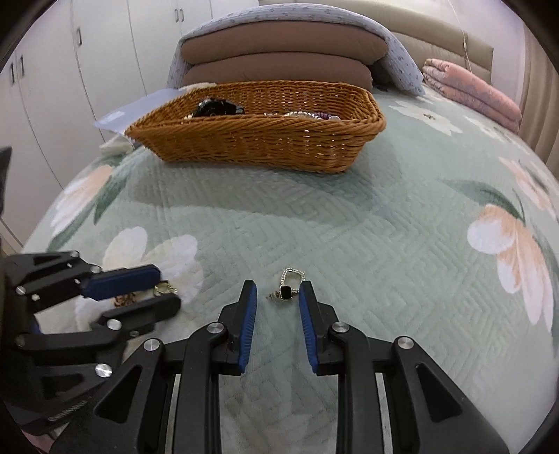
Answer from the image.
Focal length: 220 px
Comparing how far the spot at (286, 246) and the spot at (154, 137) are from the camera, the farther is the spot at (154, 137).
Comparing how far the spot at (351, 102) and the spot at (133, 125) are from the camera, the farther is the spot at (351, 102).
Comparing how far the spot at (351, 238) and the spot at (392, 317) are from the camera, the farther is the spot at (351, 238).
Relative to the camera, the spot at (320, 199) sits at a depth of 6.8 inches.
